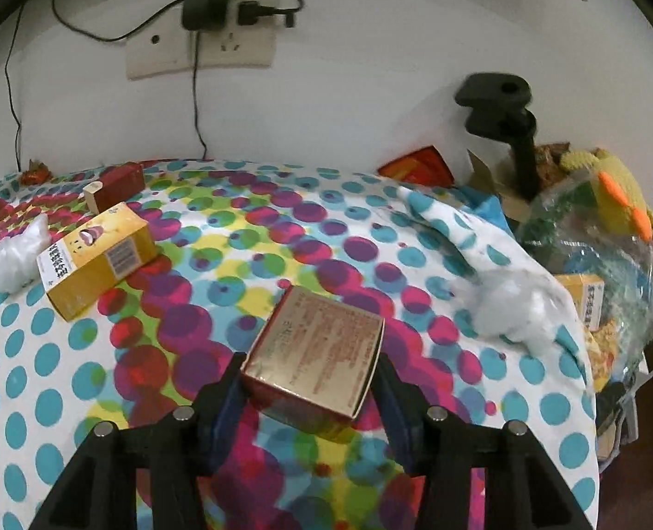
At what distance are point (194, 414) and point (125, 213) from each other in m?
0.166

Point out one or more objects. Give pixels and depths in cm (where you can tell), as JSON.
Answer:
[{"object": "bag", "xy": [592, 259]}, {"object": "brown box", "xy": [314, 355], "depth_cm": 9.3}]

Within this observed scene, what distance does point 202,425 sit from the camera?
64 mm

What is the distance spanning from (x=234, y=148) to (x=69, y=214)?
20.3cm

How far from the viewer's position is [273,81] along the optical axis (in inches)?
9.70

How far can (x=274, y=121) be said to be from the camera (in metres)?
0.278

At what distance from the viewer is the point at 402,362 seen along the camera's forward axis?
0.148 m

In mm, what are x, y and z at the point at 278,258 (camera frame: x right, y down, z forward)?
(-33, -5, 196)

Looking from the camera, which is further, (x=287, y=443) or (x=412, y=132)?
(x=412, y=132)

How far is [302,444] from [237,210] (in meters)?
0.190

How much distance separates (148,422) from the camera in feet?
0.329

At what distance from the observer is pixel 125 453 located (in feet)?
0.170

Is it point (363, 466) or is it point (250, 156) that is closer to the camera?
point (363, 466)

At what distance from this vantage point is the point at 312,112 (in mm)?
273

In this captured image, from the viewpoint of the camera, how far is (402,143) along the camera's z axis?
0.976ft

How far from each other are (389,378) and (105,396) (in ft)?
0.461

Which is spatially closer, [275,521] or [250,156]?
[275,521]

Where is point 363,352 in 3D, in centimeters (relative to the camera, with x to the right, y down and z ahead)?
(1.3, 3.1, 9.6)
